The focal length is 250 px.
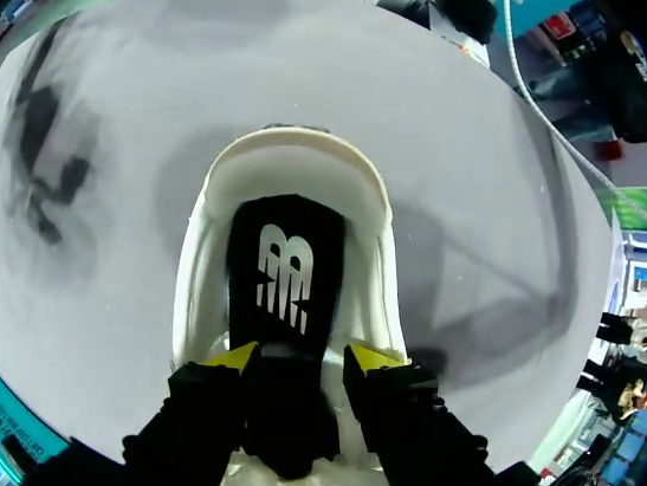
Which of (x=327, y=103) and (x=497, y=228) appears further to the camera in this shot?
(x=497, y=228)

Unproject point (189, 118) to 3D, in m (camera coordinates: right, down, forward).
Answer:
(-0.098, -0.094, 0.151)

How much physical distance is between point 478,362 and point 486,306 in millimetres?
66

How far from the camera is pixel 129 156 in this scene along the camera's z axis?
14.2cm

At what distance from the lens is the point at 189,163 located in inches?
6.05

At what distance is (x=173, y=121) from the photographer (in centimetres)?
14.9

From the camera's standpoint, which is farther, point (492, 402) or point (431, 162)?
point (492, 402)

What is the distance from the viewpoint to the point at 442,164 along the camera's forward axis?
0.192 m

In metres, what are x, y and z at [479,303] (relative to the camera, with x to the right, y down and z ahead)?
(0.155, 0.057, 0.207)

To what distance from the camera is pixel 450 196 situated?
0.194m

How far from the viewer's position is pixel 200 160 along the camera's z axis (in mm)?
155

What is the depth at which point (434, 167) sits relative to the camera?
19.1cm

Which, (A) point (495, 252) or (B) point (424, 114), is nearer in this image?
(B) point (424, 114)

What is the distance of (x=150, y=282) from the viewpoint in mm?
151

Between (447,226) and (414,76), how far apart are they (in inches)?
5.64

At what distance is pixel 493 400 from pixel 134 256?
43.1 cm

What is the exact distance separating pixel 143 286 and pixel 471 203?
282 mm

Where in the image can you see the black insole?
(288,267)
